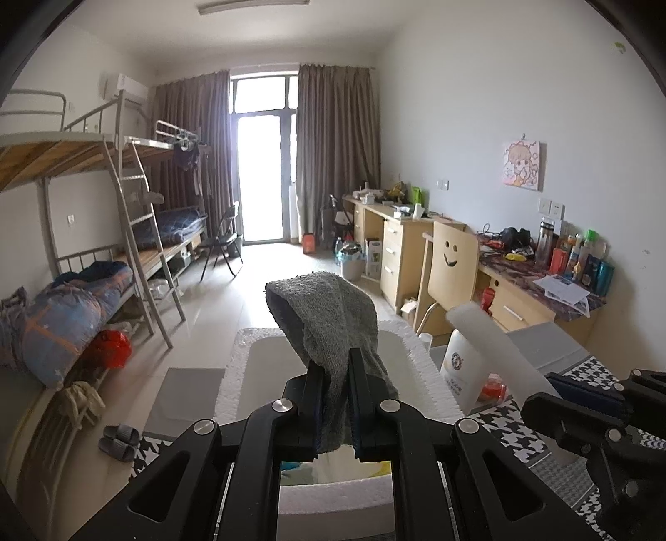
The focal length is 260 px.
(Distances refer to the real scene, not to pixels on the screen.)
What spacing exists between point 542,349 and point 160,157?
3419 mm

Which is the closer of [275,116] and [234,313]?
[234,313]

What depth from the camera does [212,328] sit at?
5.869ft

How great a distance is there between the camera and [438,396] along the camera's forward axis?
0.552 feet

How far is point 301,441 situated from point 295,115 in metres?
3.94

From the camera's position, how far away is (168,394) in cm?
33.5

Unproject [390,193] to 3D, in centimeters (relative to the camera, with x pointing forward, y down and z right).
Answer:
(269.2, -108.4, 61.8)

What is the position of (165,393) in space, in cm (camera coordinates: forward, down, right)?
(33.4, 17.3, -28.3)

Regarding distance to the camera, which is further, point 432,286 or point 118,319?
point 118,319

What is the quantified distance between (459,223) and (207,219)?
3.06 metres

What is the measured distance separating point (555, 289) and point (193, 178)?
3707 mm

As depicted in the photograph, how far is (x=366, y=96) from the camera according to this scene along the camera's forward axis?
2906 mm

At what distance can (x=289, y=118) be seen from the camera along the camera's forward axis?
3035 mm

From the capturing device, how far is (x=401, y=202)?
2659 millimetres

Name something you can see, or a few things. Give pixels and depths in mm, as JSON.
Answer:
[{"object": "grey sock", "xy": [329, 329], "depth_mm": 106}, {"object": "white foam box", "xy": [237, 375], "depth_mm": 187}, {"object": "chair", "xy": [449, 266], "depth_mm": 1150}]

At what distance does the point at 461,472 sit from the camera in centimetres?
5.1

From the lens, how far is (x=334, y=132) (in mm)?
3096

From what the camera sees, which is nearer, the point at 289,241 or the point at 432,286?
the point at 432,286
